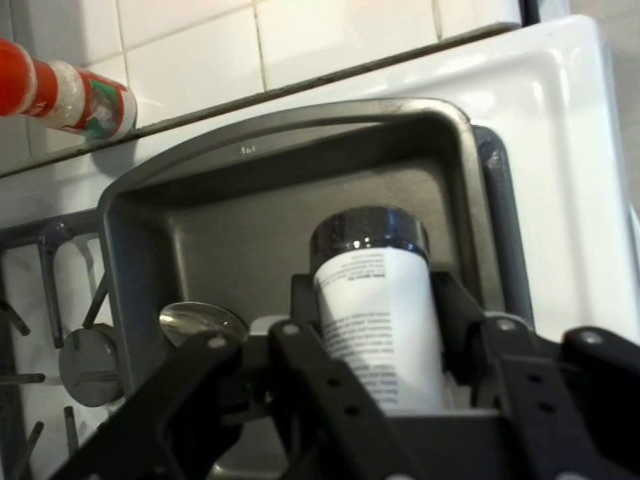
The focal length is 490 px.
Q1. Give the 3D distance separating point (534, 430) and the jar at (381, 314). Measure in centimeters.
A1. 6.8 cm

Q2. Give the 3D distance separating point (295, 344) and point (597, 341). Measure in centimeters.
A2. 7.2 cm

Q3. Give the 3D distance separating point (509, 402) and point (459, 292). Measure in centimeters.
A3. 6.0 cm

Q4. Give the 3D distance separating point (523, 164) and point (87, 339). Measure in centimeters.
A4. 33.9 cm

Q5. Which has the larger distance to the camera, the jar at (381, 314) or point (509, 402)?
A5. The jar at (381, 314)

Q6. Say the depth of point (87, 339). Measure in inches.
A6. 15.0 in

